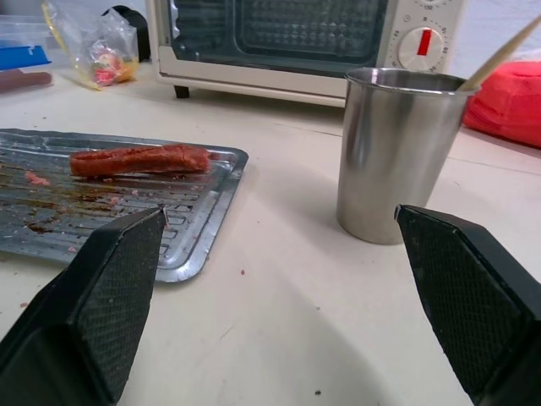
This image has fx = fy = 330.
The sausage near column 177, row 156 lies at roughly 24.3 centimeters from the camera.
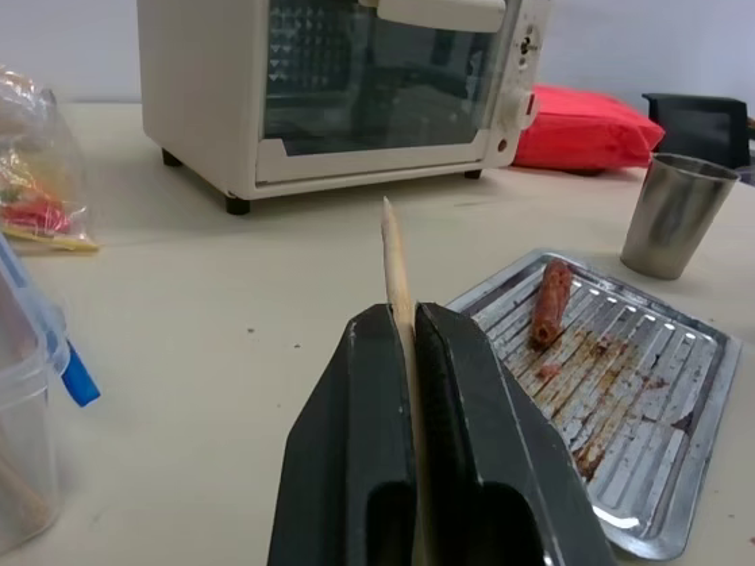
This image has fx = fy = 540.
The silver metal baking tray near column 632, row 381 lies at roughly 27.5 centimeters from the camera.
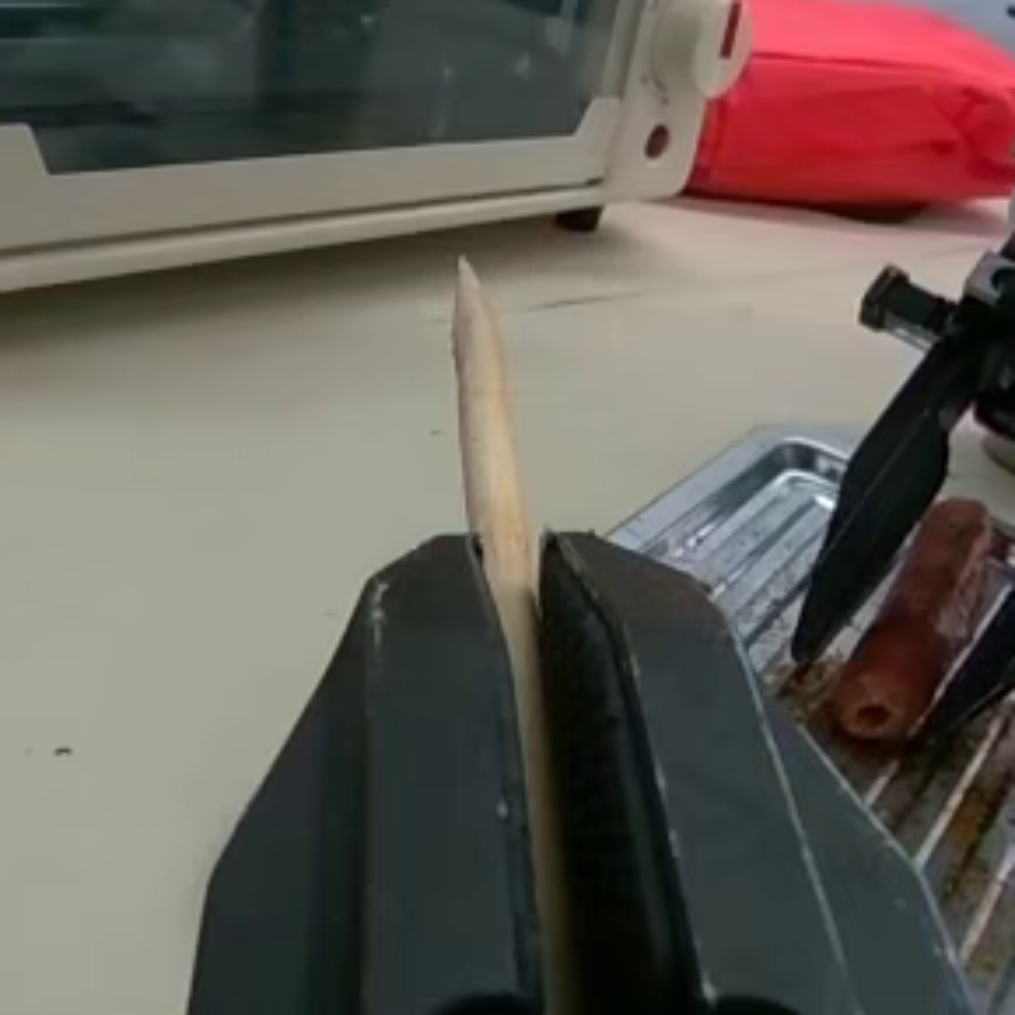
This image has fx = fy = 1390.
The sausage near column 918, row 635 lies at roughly 27.0 centimeters from the camera.
